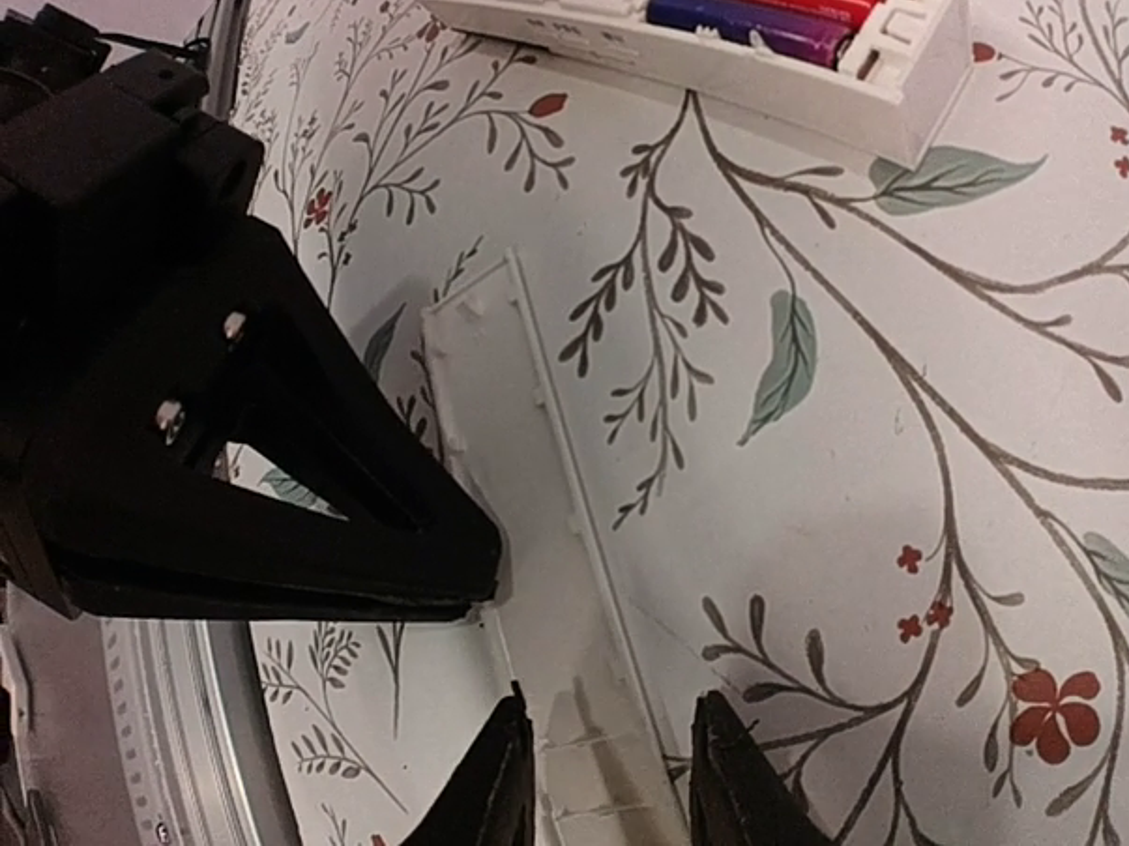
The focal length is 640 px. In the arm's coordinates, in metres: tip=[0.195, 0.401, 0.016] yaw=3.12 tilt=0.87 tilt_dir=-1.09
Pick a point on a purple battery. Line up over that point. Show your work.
Purple battery: at (800, 36)
Spot straight below the gripper: (638, 708)
Offset right in the image ~ 0.047 m
Offset up in the image ~ 0.105 m
Image right, in the arm's axes = (cos(yaw), sin(yaw)) = (cos(3.12), sin(3.12)) = (-1.000, 0.022)
Image up, in the arm's axes = (-sin(yaw), cos(yaw)) = (-0.022, -1.000)
Move = offset right * image right + offset up * image up = 0.047 * (-1.000, 0.022) + 0.105 * (-0.022, -1.000) = (-0.049, -0.104) m
Target = tip + move = (0.195, 0.401) + (-0.049, -0.104) = (0.146, 0.297) m
Distance to move = sqrt((-0.049)**2 + (-0.104)**2) = 0.115 m
Lined up already (within 0.02 m)? 0.115 >= 0.02, so no
